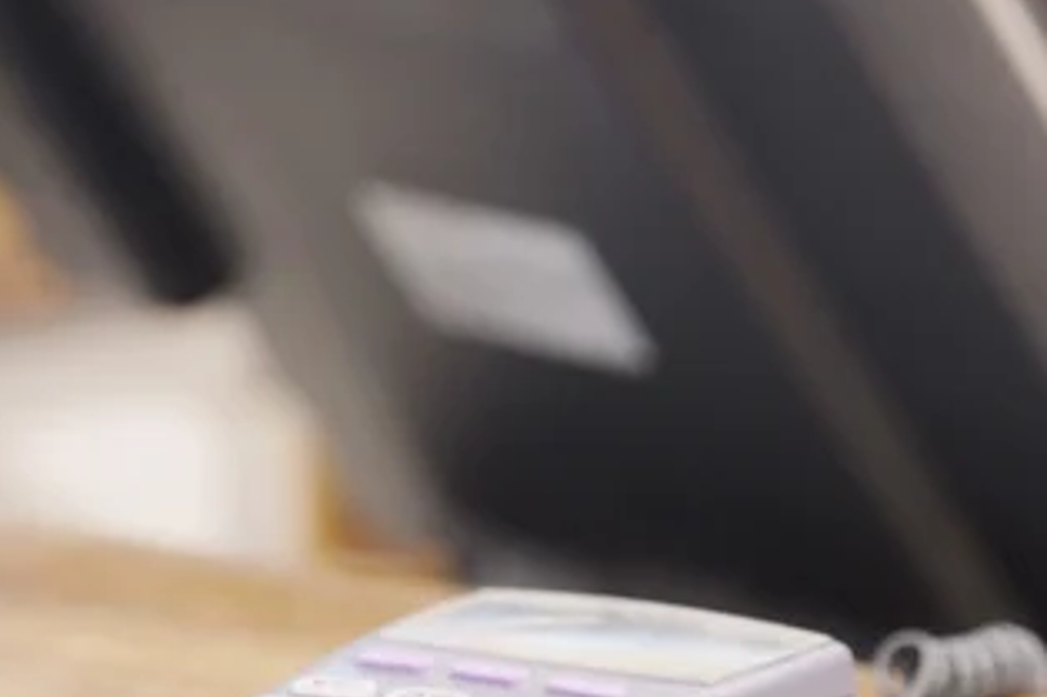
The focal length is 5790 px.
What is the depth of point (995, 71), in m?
1.165
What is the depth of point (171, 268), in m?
1.506
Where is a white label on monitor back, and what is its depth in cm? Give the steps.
Location: (505, 278)
Endpoints: (355, 208), (655, 351)
Span in pixels = √((655 − 355)² + (351 − 208)²) = 332 px
Real span ≈ 7.7 cm
Distance from the camera = focal length × real span ÷ span in pixels = 5790 × 7.7 ÷ 332 = 134.3 cm
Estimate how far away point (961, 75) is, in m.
1.166
